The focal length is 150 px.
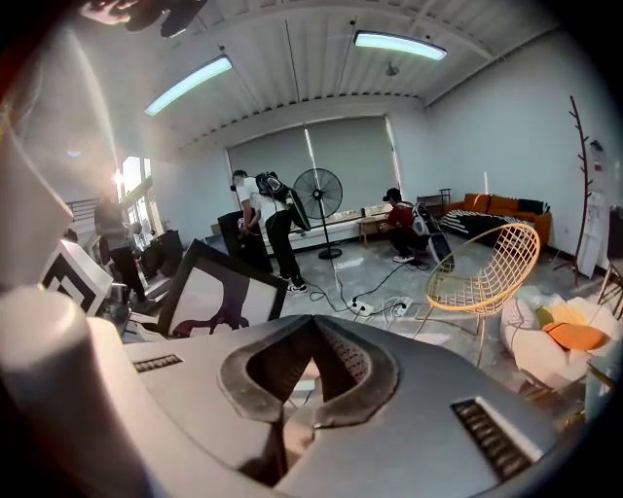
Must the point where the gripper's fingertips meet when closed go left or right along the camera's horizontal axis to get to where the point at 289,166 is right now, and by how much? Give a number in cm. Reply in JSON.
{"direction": "left", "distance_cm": 44.7}

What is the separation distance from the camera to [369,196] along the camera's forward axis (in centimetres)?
290.0

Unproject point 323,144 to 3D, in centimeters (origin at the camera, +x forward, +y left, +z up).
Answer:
(266.7, -24.3, 201.2)

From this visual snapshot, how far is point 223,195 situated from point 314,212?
6.908 ft

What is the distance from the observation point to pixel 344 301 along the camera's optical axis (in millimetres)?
1318

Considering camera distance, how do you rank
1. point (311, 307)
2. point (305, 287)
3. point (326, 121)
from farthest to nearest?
point (326, 121) → point (305, 287) → point (311, 307)

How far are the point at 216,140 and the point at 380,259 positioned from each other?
12.902 ft

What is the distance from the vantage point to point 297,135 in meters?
2.63

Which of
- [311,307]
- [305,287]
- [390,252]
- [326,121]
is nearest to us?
[311,307]

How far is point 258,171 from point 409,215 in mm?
2899

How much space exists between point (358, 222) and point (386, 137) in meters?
2.02

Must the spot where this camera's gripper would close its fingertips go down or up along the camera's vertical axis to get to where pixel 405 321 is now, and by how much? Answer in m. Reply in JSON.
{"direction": "down", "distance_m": 0.514}

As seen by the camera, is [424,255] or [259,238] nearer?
[424,255]

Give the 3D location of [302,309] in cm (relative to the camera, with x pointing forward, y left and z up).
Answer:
(133.1, 9.0, -63.5)

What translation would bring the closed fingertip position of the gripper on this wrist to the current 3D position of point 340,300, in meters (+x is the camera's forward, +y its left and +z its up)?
(1.240, -0.280, -0.492)

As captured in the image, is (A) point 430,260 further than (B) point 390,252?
No

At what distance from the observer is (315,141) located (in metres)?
2.66

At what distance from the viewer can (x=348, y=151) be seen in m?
2.68

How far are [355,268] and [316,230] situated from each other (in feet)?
4.45

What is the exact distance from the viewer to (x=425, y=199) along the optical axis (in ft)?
8.56

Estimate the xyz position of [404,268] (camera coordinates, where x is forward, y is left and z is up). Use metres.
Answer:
(1.551, -1.087, -0.302)

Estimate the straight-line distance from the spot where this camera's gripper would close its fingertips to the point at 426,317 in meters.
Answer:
0.76

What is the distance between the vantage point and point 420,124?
2213mm

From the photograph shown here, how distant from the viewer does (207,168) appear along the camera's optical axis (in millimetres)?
2680

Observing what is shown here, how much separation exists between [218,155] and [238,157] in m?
0.43

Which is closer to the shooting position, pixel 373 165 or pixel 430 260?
pixel 430 260

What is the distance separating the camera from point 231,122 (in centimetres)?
227.0
